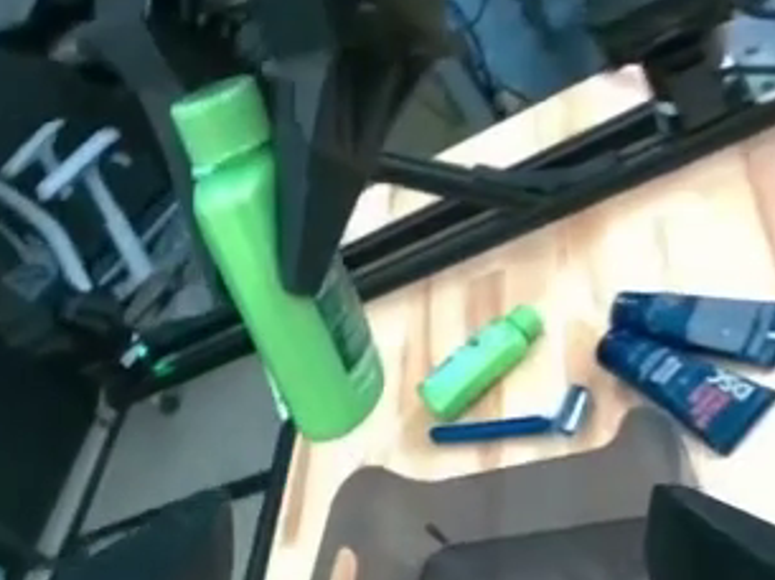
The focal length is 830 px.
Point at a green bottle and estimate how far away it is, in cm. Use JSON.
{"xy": [308, 331], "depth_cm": 21.6}
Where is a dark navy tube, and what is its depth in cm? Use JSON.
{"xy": [715, 400], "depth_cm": 45.1}
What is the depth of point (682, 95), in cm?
57.4
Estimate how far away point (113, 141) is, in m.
2.33
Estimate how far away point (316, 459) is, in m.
0.64
